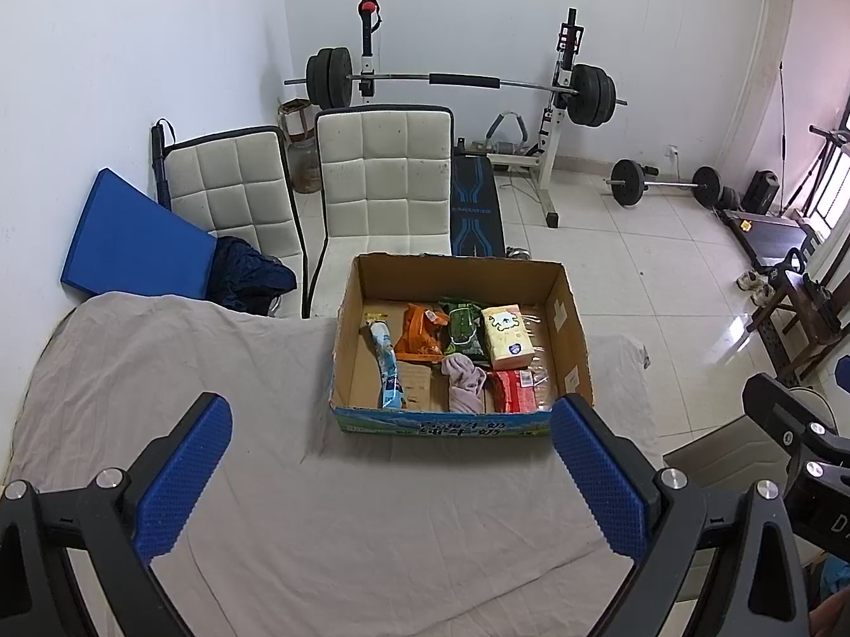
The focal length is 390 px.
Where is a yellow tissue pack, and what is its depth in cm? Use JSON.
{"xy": [507, 339], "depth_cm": 54.8}
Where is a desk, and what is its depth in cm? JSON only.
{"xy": [272, 485], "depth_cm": 45.7}
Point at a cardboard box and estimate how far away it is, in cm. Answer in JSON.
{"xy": [460, 339], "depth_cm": 56.2}
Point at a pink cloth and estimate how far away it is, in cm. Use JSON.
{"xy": [466, 380], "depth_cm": 50.5}
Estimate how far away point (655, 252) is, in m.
1.738
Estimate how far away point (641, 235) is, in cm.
183.8
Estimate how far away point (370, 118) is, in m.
1.000
